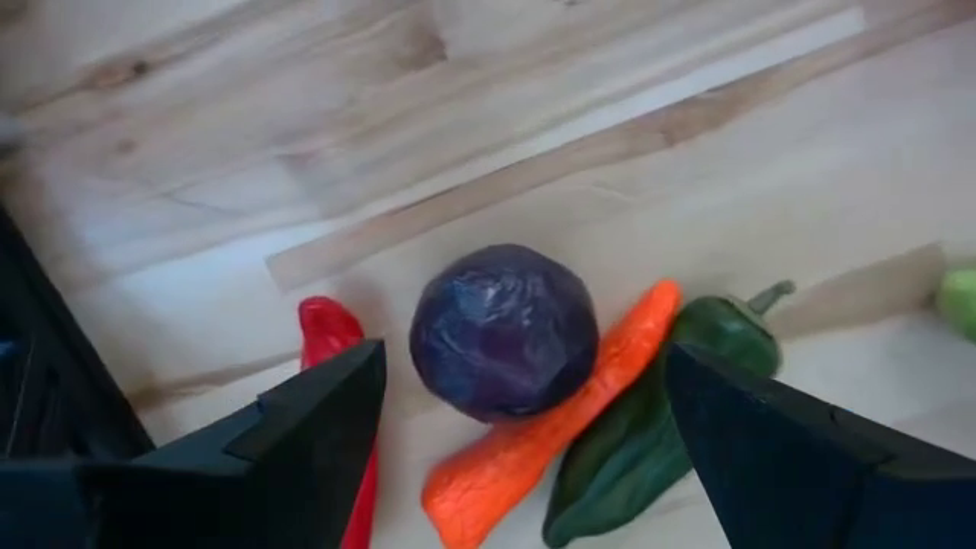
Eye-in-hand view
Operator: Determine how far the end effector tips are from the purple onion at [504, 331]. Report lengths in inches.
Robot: 2.0 in
